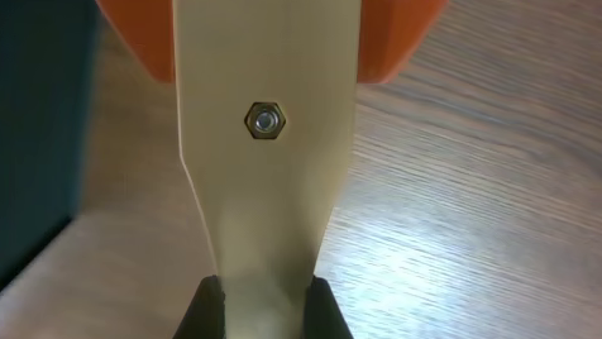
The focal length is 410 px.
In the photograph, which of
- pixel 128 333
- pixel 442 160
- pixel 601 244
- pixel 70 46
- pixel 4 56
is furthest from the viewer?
pixel 128 333

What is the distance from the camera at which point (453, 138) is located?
227mm

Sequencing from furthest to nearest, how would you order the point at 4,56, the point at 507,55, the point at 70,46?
the point at 507,55, the point at 70,46, the point at 4,56

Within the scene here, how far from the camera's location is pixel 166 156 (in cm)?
23.1

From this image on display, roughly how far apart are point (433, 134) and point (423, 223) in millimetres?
54

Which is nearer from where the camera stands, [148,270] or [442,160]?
[442,160]

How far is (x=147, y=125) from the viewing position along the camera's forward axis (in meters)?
0.224

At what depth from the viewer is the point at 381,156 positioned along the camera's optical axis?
0.231m

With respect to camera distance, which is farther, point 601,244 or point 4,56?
point 601,244

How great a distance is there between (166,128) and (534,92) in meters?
0.194

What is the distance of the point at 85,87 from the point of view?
0.700 ft

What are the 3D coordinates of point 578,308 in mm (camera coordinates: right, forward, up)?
(170, 273, -85)

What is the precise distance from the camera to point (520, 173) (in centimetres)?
23.5

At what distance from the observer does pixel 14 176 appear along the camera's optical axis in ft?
0.563

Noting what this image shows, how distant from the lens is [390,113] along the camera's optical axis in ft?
0.724

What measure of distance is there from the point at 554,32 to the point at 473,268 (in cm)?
13.9

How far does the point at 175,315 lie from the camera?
279 millimetres

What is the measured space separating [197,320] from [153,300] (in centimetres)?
22.9

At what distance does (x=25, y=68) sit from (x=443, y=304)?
0.868 feet

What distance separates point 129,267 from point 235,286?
0.711 ft

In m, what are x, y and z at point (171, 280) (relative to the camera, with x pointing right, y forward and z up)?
(-0.086, 0.267, -0.073)

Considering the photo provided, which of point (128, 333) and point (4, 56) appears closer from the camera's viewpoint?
point (4, 56)

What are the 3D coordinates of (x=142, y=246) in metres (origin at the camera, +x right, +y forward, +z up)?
(-0.102, 0.257, -0.049)
